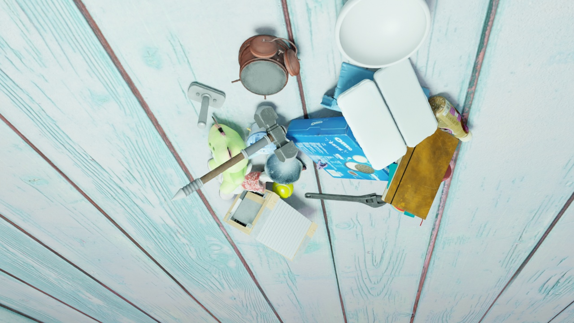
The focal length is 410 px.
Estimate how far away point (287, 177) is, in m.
1.222
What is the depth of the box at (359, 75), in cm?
96.8
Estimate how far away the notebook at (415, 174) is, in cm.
106.3
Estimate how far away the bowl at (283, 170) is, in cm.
116.4
